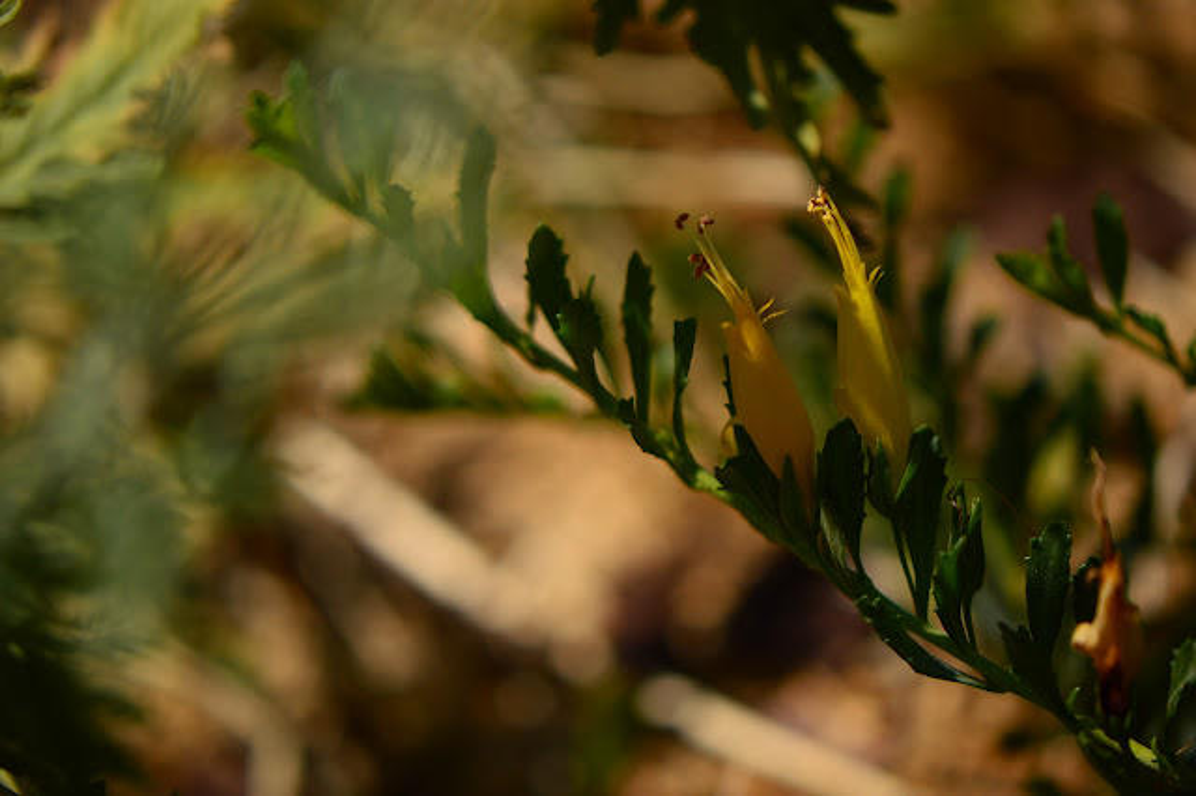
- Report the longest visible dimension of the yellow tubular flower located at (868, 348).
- Around 0.026 m long.
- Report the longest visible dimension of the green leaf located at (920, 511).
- Around 0.015 m long.
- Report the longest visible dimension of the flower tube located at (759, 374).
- Around 0.026 m long.
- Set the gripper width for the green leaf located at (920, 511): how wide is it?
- Just about 0.004 m.
